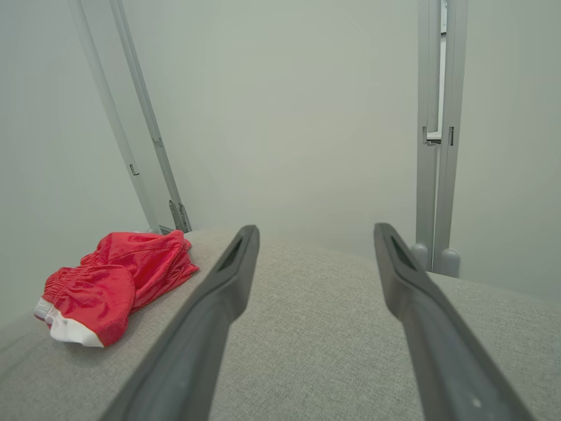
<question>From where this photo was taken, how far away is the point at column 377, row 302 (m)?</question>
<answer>0.313 metres.</answer>
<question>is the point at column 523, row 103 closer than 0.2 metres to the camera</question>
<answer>No.</answer>
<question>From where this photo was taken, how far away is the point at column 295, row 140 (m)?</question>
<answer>0.766 metres.</answer>
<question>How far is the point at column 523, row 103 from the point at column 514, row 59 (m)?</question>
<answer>0.071 metres.</answer>
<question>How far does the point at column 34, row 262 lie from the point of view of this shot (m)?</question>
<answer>0.792 metres.</answer>
